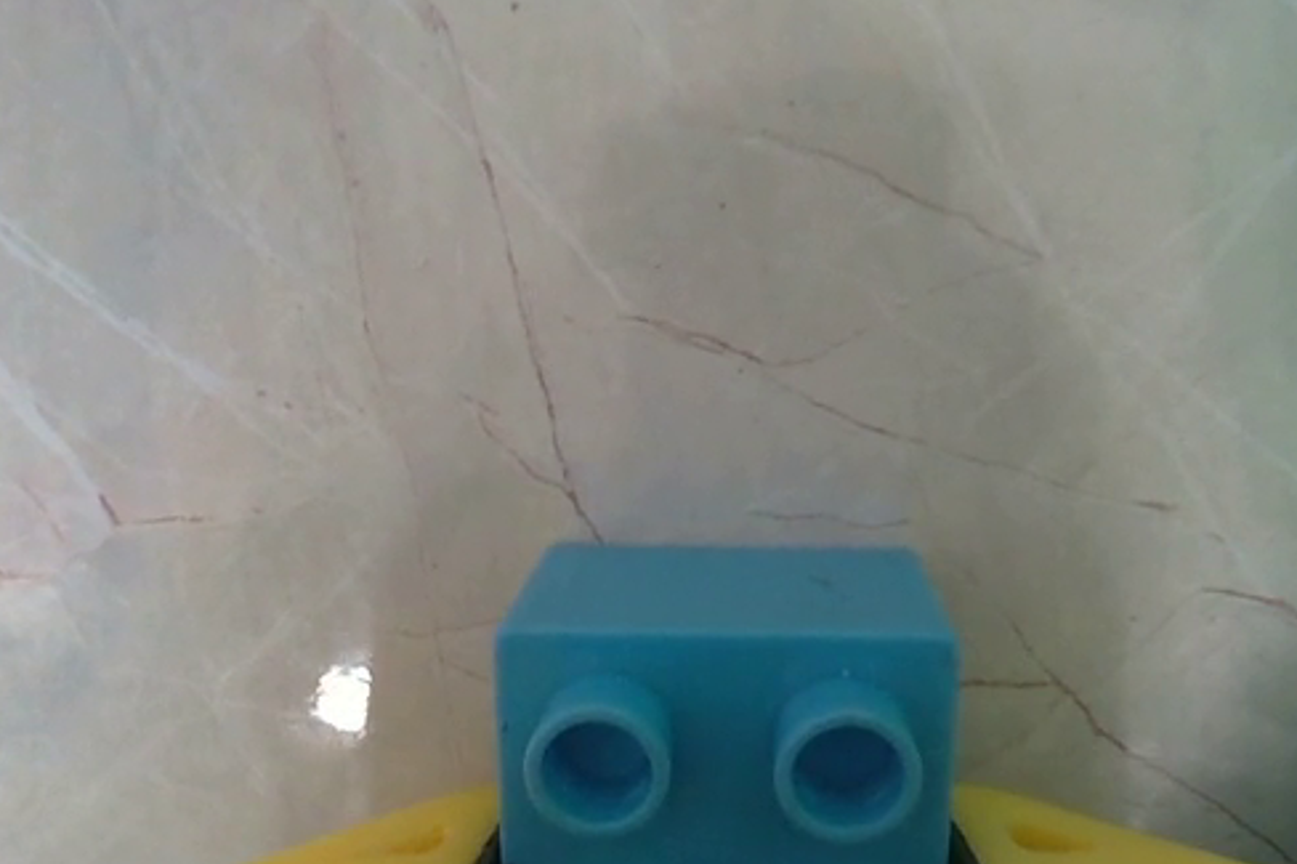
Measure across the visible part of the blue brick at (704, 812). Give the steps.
True size: about 3.0 cm
Endpoints: (500, 812), (950, 812)
Apparent size = 950 - 500 = 450 px
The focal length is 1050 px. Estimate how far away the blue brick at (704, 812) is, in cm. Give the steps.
Distance from the camera = focal length * true size / apparent size = 1050 * 3.0 / 450 = 7.0 cm
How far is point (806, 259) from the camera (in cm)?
8.3
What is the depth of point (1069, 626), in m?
0.088
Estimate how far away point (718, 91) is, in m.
0.080
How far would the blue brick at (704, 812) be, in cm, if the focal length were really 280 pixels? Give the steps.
Distance from the camera = focal length * true size / apparent size = 280 * 3.0 / 450 = 1.9 cm
